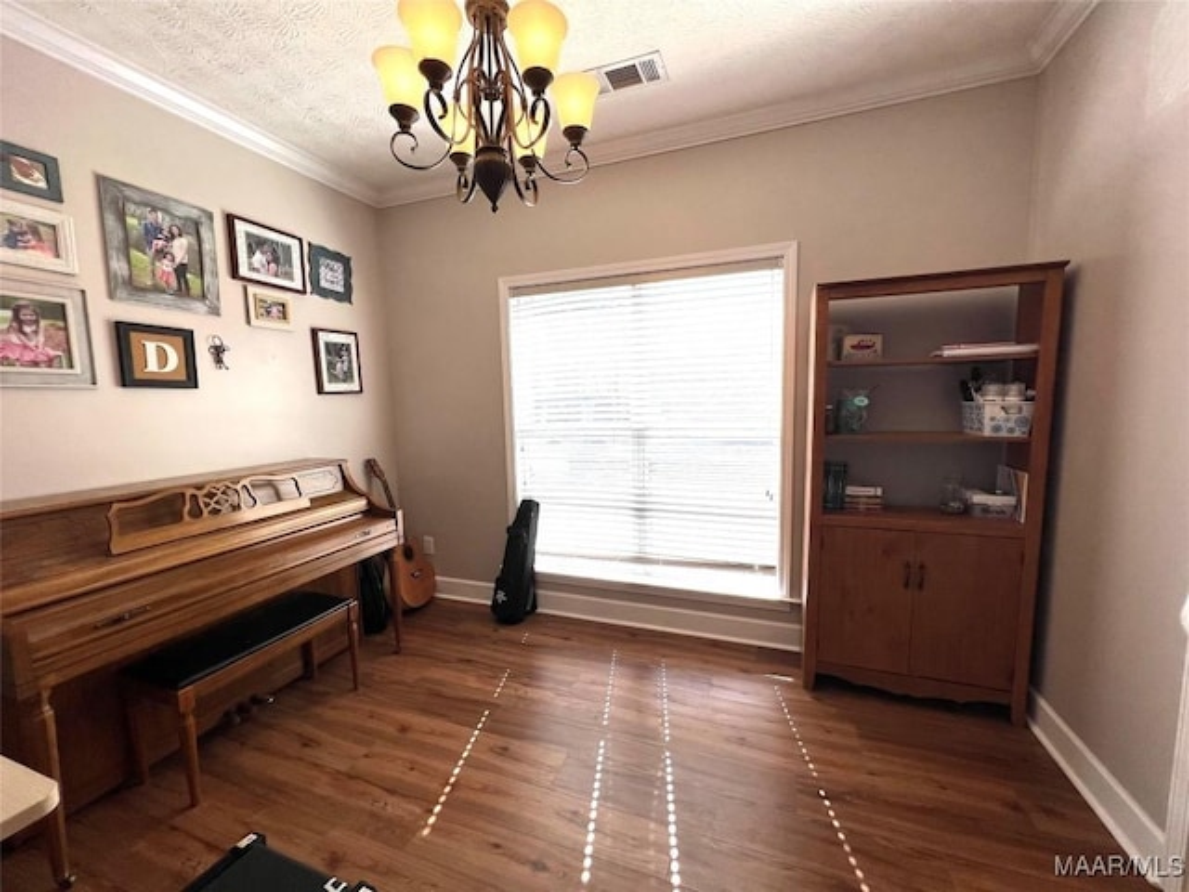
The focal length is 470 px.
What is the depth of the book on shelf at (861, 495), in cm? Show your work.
Edges: (844, 497), (883, 498)
True span ≈ 17.6 cm
Apparent span = √((883 − 844)² + (498 − 497)²) = 39 px
Depth = focal length × true span ÷ apparent span = 470 × 17.6 ÷ 39 = 212.1 cm
